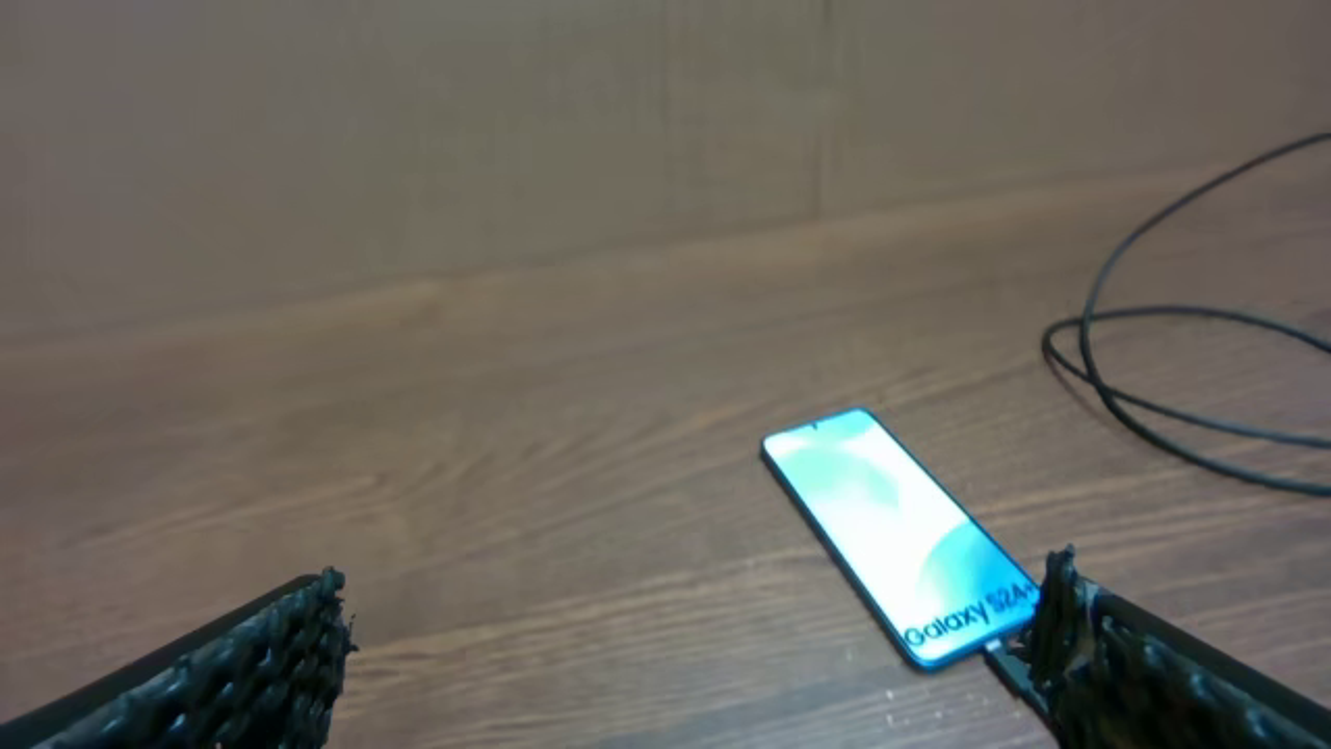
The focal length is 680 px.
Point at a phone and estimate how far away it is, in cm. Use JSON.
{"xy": [949, 593], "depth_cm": 31.5}
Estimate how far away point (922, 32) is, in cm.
59.5
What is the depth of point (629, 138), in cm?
58.7
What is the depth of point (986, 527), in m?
0.353
